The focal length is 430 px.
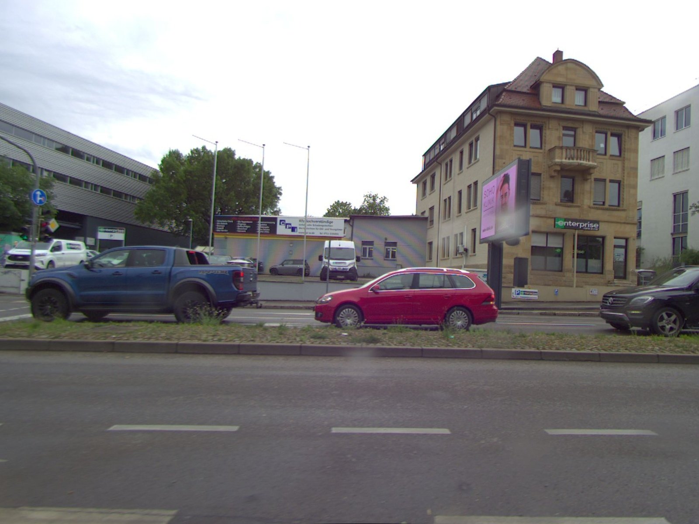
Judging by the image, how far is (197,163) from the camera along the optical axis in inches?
2410

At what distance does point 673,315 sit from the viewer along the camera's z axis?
9.98 m

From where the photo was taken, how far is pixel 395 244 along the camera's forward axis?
43020 millimetres

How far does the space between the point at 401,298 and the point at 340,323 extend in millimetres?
1529

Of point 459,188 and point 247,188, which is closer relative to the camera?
point 459,188

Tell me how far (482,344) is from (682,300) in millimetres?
6369

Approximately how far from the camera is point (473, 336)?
777 centimetres

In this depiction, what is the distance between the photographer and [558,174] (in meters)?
27.8

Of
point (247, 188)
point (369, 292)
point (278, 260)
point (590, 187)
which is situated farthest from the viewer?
point (247, 188)

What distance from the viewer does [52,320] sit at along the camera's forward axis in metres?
8.71

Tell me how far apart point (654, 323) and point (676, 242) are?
104ft

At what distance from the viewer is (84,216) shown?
59.2m

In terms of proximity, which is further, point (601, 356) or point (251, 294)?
point (251, 294)

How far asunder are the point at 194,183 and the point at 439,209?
3763 cm

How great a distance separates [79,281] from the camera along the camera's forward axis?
10.2m

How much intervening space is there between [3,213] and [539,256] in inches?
1935

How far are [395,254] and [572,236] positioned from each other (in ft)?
61.9

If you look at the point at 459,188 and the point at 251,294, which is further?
the point at 459,188

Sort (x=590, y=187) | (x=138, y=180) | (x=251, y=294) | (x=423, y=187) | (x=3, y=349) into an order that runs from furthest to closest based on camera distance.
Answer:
(x=138, y=180), (x=423, y=187), (x=590, y=187), (x=251, y=294), (x=3, y=349)

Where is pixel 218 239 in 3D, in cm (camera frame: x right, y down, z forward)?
(-1225, -207, 4095)

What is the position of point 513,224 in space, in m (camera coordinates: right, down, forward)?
(6.54, -1.44, 16.90)

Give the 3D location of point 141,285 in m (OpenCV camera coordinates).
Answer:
(-4.80, 0.53, 10.13)

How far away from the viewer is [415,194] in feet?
154
